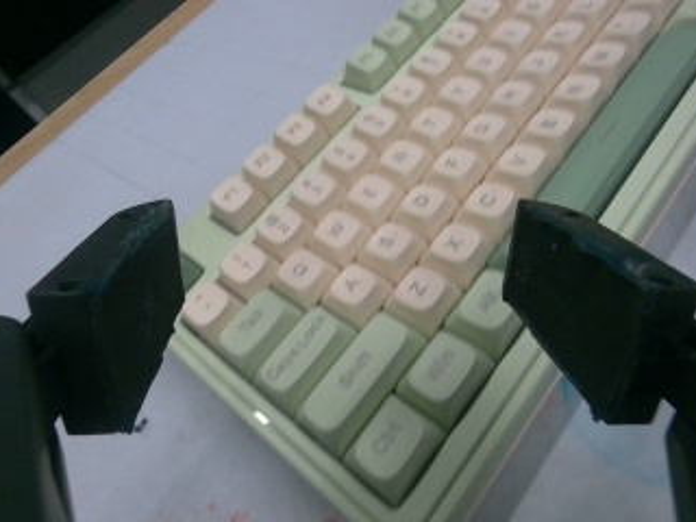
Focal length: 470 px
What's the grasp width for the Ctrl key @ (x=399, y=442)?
about 0.016 meters

